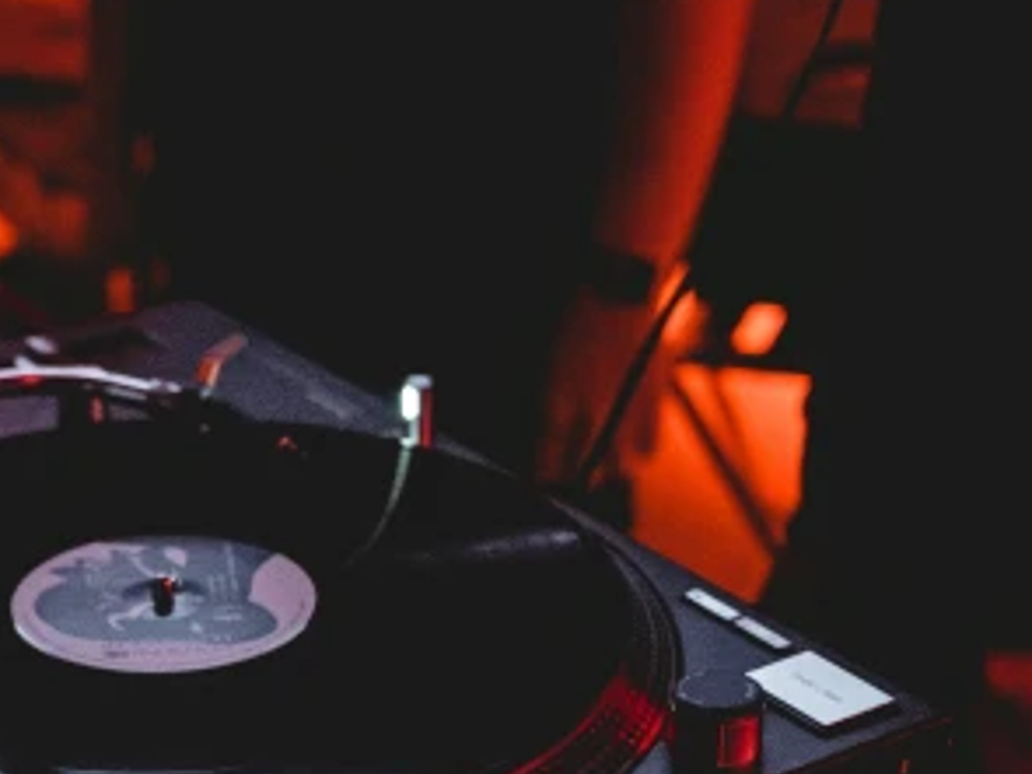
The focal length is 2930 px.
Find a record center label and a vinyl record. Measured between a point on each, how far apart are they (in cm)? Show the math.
Record center label: pixel (162, 604), depth ≈ 99.0 cm
Vinyl record: pixel (169, 674), depth ≈ 95.1 cm
Difference in the image plane ≈ 2.4 cm
Depth difference = 99.0 − 95.1 = 3.9 cm
Distance = √(difference in the image plane² + depth difference²) = √(2.4² + 3.9²) = 4.6 cm
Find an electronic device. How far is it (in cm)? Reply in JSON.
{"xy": [141, 733], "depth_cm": 92.8}
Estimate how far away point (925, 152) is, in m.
1.266
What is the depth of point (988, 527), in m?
1.293
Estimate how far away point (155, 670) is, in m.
0.951
